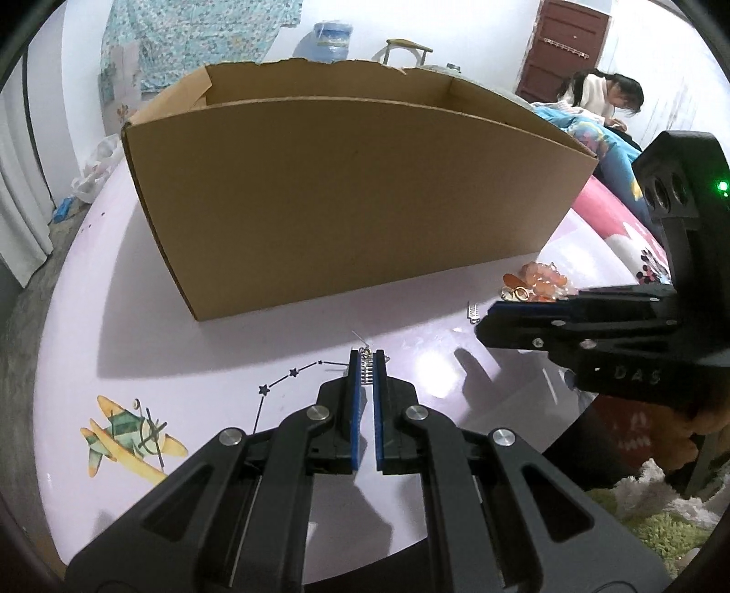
Input: Please estimate how far the spot at pixel (498, 382) lies from the glossy table at (424, 365).
Output: Estimated: 1.9 inches.
Input: Need the farther of the spot at pixel (480, 64) and the spot at pixel (522, 171) from the camera.
Output: The farther one is the spot at pixel (480, 64).
